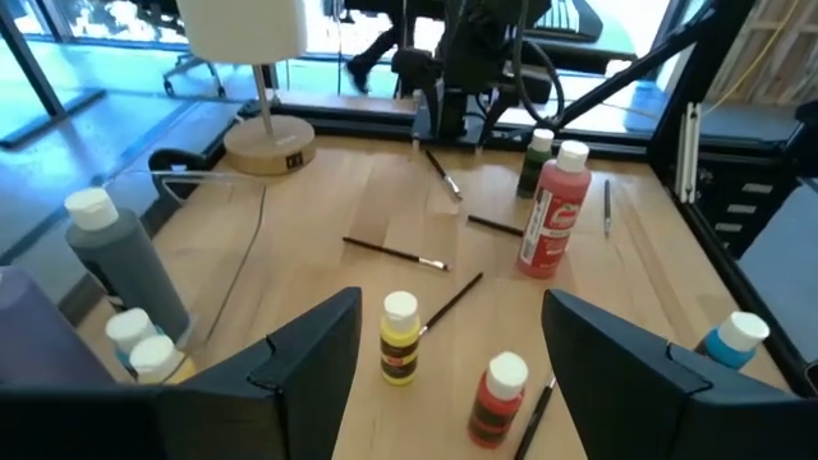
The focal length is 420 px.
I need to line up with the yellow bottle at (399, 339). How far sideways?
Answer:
Left by 2.2 centimeters.
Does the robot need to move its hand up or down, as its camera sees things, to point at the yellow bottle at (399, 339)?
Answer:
Down.
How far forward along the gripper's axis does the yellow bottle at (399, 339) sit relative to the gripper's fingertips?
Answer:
~19.1 centimeters.
